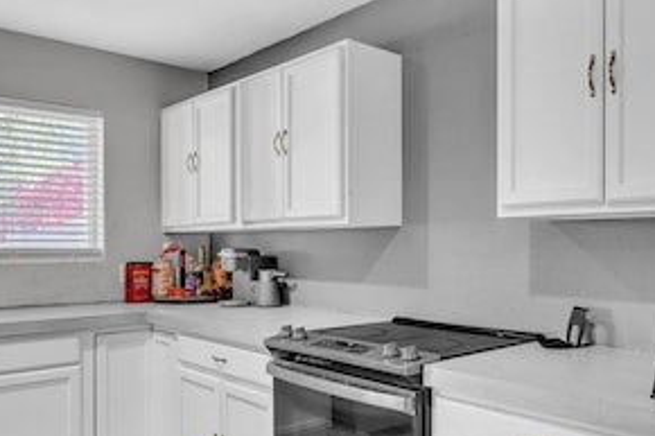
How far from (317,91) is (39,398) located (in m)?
1.89

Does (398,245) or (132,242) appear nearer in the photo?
(398,245)

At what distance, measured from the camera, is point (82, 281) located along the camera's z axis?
4028 millimetres

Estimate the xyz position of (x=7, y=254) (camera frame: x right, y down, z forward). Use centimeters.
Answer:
(-166, 20, 384)

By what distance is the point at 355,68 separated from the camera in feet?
9.08

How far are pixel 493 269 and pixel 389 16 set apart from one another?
127cm

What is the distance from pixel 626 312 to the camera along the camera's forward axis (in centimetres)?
203

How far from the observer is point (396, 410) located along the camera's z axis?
192cm

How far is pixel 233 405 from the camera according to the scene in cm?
282

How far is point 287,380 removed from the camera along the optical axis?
2.38 metres

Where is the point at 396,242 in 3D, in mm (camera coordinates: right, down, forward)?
(325, 115, 2950)

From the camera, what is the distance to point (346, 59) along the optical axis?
2.76 m

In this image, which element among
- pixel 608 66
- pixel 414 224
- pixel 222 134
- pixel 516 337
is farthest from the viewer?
pixel 222 134

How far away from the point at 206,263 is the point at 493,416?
2.84 metres

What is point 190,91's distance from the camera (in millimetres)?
4453

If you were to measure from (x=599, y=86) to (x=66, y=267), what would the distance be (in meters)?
3.15

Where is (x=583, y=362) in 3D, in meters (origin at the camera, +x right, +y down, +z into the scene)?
(0.75, 0.42, 1.82)

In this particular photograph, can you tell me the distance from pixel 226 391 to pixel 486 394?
4.77 feet

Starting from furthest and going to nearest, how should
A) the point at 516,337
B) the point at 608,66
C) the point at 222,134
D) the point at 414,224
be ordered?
the point at 222,134 > the point at 414,224 > the point at 516,337 > the point at 608,66

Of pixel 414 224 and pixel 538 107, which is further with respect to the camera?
pixel 414 224

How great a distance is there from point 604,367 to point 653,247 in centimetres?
47

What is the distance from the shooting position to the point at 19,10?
11.5ft

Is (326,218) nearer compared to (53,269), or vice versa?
(326,218)
